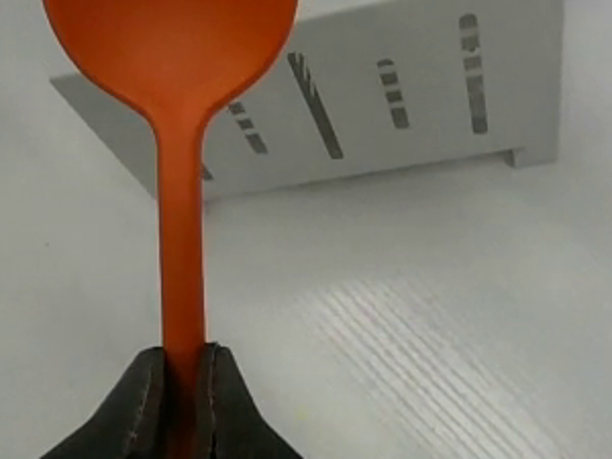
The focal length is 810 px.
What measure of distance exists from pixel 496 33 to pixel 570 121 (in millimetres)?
107

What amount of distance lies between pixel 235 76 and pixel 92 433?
6.4 cm

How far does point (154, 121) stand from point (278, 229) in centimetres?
26.4

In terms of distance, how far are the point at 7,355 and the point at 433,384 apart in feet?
0.716

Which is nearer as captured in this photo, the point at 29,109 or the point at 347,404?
the point at 347,404

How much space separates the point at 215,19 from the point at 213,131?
21.0 centimetres

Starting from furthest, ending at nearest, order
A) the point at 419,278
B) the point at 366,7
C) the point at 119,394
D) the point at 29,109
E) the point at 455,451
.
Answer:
the point at 29,109 > the point at 419,278 > the point at 455,451 > the point at 366,7 > the point at 119,394

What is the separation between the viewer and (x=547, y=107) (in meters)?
0.337

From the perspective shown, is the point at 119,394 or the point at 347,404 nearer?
the point at 119,394

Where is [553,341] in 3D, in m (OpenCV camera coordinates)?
(0.101, 0.047, 0.344)

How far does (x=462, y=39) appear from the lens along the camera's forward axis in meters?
0.295

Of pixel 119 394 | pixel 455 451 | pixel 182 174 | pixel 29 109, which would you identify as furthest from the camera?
pixel 29 109

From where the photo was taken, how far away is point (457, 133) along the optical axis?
35.1 cm

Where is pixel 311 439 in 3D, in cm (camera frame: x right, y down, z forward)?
(0.2, 9.2, 35.0)

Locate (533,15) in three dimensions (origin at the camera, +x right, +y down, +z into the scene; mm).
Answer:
(76, -73, 286)

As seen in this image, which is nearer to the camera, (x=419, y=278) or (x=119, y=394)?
(x=119, y=394)

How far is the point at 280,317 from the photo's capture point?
378 millimetres

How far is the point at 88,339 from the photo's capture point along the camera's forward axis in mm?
398

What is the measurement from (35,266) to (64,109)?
10.1cm

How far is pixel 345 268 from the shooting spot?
380mm

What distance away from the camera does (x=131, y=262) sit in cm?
41.1

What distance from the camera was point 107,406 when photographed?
0.359ft

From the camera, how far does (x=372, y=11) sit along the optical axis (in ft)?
0.919
